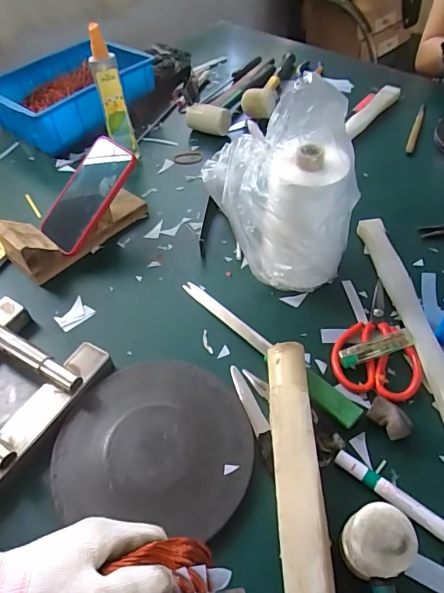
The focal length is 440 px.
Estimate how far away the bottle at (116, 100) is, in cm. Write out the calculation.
Endpoints: (91, 22), (124, 147)
Real span: about 21.2 cm
Span in pixels = sqrt((124 - 91)^2 + (147 - 22)^2) = 129 px
Depth = focal length * real span / span in pixels = 440 * 21.2 / 129 = 72.3 cm
